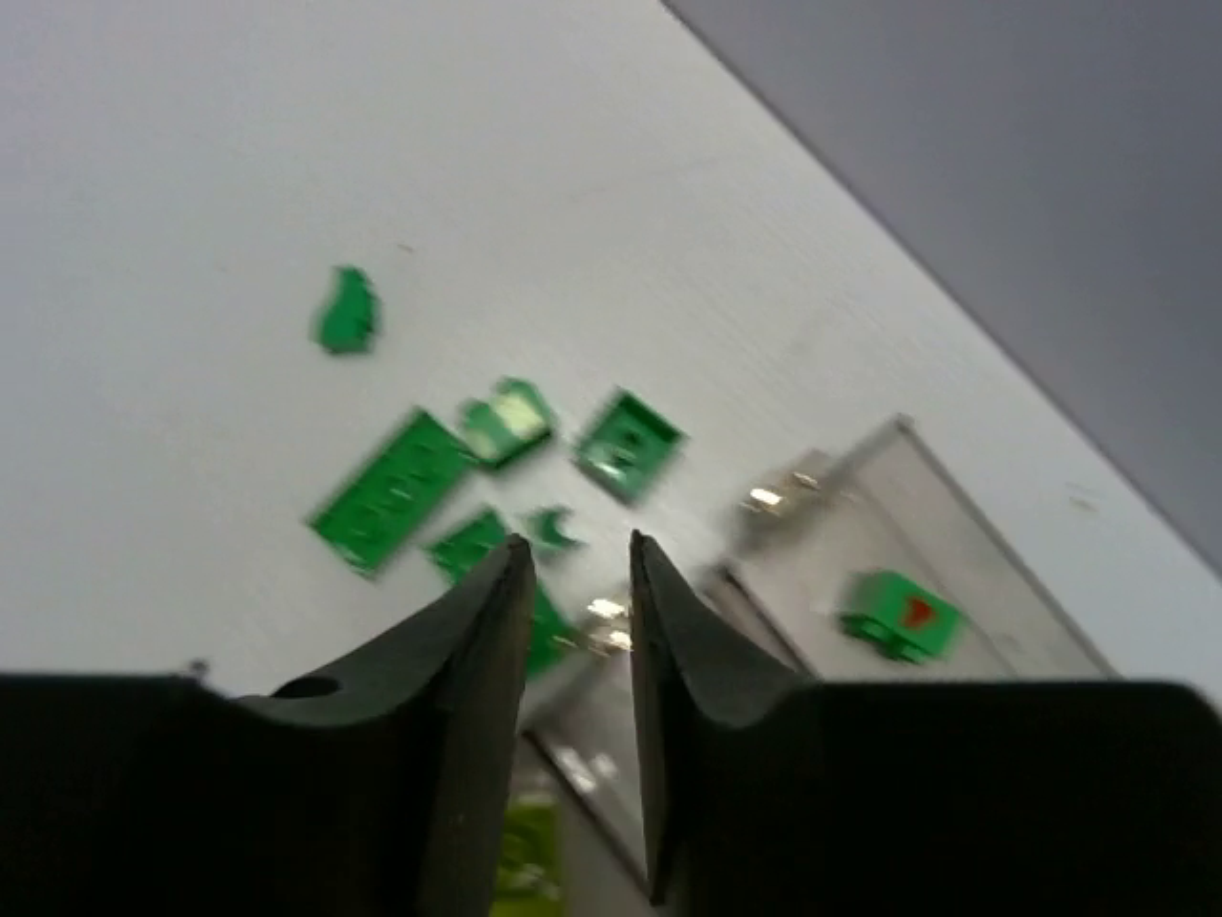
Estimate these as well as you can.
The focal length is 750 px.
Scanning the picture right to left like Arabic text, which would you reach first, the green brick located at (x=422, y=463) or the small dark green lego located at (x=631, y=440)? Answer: the small dark green lego
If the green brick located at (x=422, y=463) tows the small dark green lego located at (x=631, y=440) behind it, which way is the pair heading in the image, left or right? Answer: left
